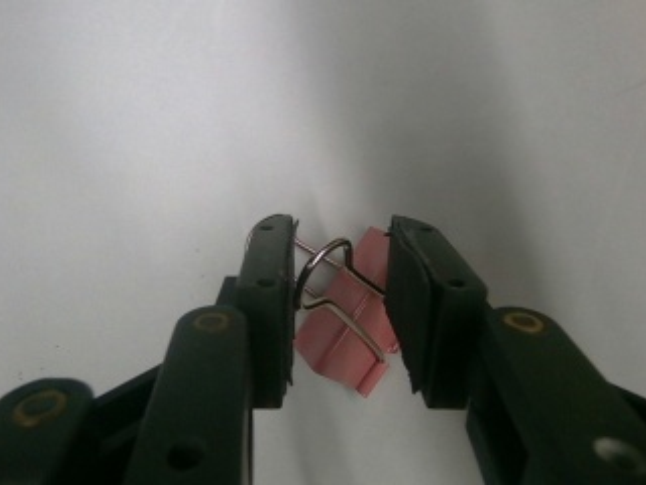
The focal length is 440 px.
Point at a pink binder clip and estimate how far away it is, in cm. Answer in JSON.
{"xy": [346, 338], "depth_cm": 12.0}
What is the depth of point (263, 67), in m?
0.134
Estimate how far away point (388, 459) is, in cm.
13.6
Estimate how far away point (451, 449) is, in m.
0.137
